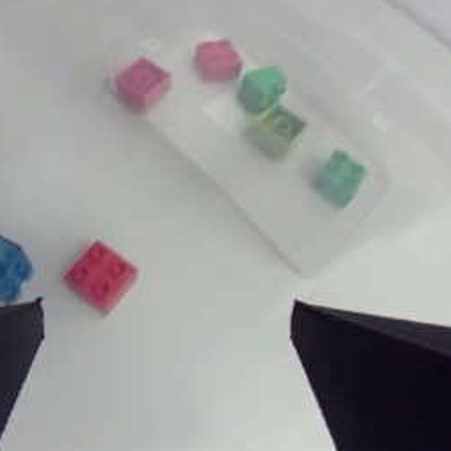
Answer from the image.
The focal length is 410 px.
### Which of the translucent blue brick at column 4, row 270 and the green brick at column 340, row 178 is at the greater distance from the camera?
The translucent blue brick lies farther out.

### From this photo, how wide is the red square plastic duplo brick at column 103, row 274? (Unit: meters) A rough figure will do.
About 0.03 m across.

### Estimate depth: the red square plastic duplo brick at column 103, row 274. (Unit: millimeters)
It's 233 mm away.

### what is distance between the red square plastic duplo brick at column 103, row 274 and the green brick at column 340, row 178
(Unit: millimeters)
About 141 mm apart.

